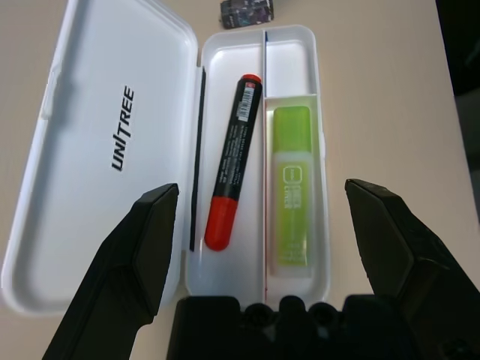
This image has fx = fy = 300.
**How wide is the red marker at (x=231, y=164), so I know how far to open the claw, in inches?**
approx. 0.7 in

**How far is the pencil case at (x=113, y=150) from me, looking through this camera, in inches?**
approx. 6.5 in

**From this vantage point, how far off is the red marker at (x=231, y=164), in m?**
approx. 0.192 m

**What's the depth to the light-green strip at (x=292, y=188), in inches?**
approx. 7.3 in

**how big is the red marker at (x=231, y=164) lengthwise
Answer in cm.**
approx. 12.5 cm

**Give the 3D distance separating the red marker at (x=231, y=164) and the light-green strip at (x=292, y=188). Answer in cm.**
approx. 4.2 cm

